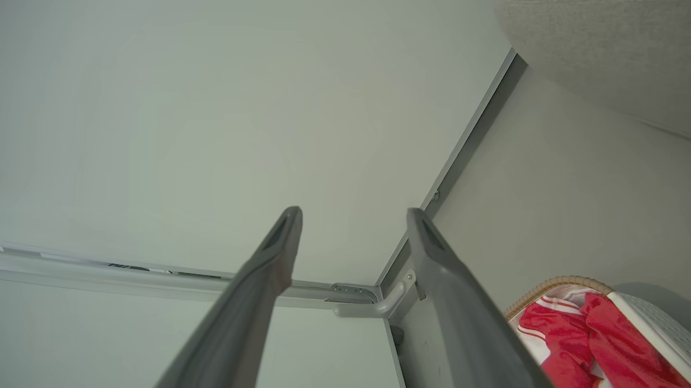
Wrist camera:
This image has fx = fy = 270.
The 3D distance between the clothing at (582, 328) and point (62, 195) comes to 98.9 cm.
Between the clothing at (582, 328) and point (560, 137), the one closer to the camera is the clothing at (582, 328).
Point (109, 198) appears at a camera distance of 61.1 cm.
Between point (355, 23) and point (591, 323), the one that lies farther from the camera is point (355, 23).
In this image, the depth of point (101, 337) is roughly 55.0 cm.
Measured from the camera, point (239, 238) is 75.0 cm away.
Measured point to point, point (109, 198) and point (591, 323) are 90.1 cm apart.
